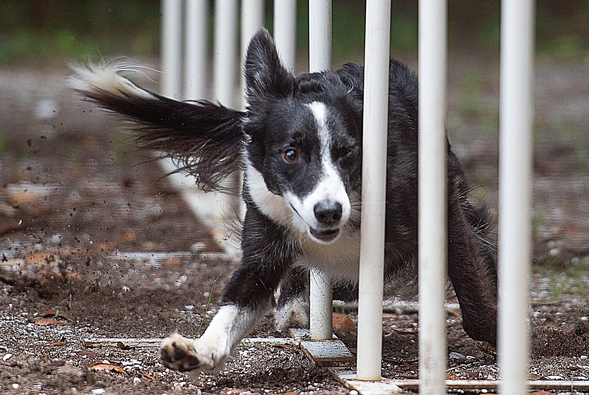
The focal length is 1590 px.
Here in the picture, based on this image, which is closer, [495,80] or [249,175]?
[249,175]

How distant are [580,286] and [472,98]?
13.7 meters

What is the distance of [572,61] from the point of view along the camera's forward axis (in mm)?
25312

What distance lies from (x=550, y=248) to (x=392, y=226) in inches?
150

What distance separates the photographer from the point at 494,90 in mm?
22016

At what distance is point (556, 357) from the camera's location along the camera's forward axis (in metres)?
5.87

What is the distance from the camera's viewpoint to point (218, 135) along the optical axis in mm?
6312

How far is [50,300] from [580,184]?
6680 mm

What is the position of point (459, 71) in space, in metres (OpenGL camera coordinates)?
(2.57, 1.96, -24.72)

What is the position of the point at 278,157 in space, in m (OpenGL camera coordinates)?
(-0.05, 0.14, -5.49)

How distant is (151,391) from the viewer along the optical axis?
490 cm

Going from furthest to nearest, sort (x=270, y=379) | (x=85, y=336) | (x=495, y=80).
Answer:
(x=495, y=80) → (x=85, y=336) → (x=270, y=379)

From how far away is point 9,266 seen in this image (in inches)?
315

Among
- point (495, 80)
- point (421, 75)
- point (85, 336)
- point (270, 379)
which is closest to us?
point (421, 75)

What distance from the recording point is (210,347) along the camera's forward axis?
5148 millimetres

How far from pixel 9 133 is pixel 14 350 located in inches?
445

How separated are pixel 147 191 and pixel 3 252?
4.50 meters

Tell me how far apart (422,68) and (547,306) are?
3238 millimetres

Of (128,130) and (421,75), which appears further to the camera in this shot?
(128,130)

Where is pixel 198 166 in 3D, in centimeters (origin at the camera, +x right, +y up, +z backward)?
(-39, 13, -649)

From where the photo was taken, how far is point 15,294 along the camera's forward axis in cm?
722

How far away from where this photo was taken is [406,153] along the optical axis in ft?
18.5

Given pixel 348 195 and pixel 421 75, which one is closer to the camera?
pixel 421 75
